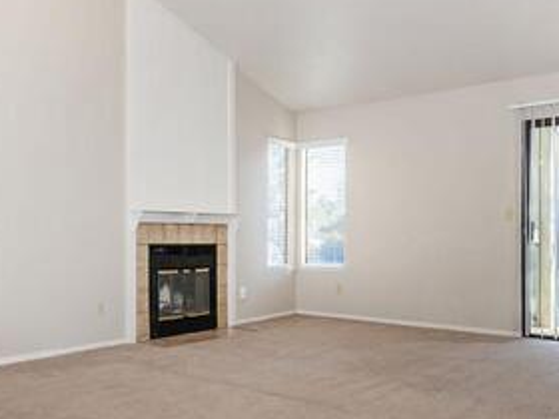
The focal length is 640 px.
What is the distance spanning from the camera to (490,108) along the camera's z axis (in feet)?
24.4

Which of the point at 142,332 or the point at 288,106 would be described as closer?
the point at 142,332

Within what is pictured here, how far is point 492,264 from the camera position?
7.30 metres

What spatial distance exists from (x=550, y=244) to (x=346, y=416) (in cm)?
408

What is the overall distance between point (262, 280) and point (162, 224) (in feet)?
6.69

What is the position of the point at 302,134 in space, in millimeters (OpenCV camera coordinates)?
(251, -984, 8867)

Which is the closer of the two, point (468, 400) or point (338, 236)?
point (468, 400)

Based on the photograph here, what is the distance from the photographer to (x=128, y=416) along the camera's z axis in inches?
139

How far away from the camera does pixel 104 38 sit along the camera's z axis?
233 inches

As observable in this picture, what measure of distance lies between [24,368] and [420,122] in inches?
208

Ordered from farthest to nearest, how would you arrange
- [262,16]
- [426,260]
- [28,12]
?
[426,260] > [262,16] > [28,12]

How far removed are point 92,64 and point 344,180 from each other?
3806 millimetres

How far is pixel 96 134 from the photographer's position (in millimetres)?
5775

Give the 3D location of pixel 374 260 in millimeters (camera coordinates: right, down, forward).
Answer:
(1102, 640, 8115)

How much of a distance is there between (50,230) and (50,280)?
17.2 inches

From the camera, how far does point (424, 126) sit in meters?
7.86

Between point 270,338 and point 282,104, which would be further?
point 282,104

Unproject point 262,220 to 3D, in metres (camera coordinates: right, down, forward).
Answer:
(-0.25, 0.15, 8.08)

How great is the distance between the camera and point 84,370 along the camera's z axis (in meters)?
4.69

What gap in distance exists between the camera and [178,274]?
6.65m

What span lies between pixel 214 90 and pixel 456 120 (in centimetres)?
269

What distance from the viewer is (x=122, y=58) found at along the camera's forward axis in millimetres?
6110

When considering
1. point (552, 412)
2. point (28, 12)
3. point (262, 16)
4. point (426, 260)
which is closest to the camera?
point (552, 412)
